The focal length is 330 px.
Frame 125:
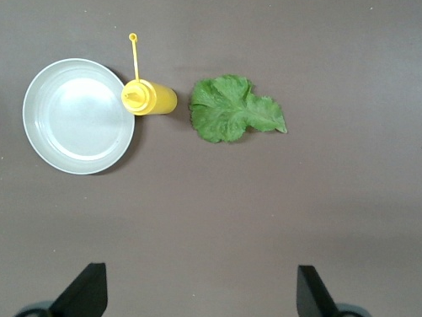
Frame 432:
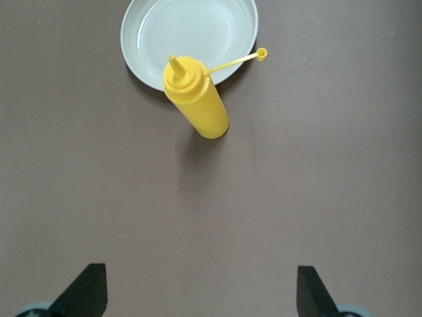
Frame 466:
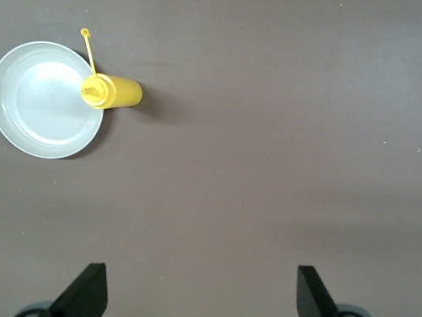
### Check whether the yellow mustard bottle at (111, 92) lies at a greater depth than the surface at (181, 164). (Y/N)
N

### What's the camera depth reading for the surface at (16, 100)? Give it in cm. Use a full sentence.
The z-distance from the camera to the surface at (16, 100) is 58.6 centimeters.

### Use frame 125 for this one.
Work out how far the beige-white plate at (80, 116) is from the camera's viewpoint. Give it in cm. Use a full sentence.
The distance from the camera to the beige-white plate at (80, 116) is 58.8 centimeters.

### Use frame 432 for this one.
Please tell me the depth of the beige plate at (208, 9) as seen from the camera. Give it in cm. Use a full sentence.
The camera is separated from the beige plate at (208, 9) by 47.6 centimeters.

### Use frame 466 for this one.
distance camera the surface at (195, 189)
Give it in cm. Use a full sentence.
The z-distance from the camera to the surface at (195, 189) is 60.3 centimeters.

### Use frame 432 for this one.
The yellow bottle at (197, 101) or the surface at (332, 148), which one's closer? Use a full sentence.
Of the surface at (332, 148) and the yellow bottle at (197, 101), the lower depth value goes to the yellow bottle at (197, 101).

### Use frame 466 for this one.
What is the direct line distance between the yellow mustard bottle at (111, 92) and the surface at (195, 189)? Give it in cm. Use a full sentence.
From the yellow mustard bottle at (111, 92) to the surface at (195, 189) it is 24.2 centimeters.

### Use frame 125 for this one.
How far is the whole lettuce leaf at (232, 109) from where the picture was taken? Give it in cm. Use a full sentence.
Relative to the camera, the whole lettuce leaf at (232, 109) sits at a depth of 55.3 centimeters.

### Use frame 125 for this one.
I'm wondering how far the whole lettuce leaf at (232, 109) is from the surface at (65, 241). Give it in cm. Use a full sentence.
The estimated distance from the whole lettuce leaf at (232, 109) to the surface at (65, 241) is 40.2 centimeters.

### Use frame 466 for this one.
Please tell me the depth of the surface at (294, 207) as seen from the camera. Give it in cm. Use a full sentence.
From where the picture was taken, the surface at (294, 207) is about 59.7 centimeters away.

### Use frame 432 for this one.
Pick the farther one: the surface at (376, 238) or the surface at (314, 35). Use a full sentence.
Of the surface at (376, 238) and the surface at (314, 35), the one sitting further away is the surface at (314, 35).

